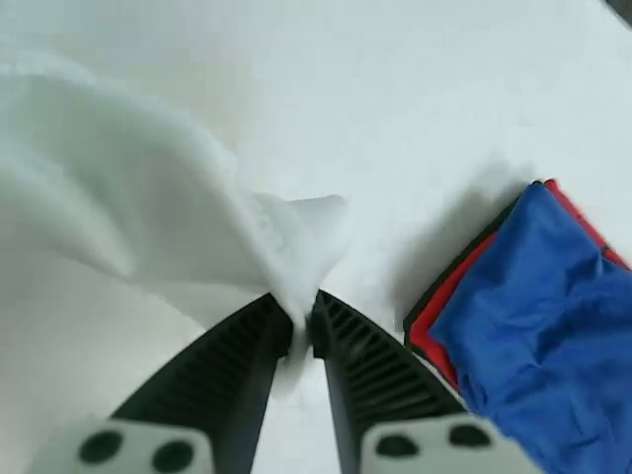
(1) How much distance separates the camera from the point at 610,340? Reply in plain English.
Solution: In this image, the depth of the point at 610,340 is roughly 0.265m.
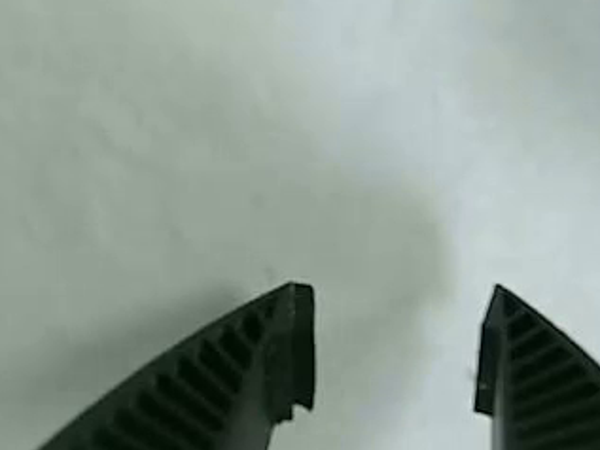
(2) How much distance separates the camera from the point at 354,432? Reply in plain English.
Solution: In this image, the depth of the point at 354,432 is roughly 0.135m.
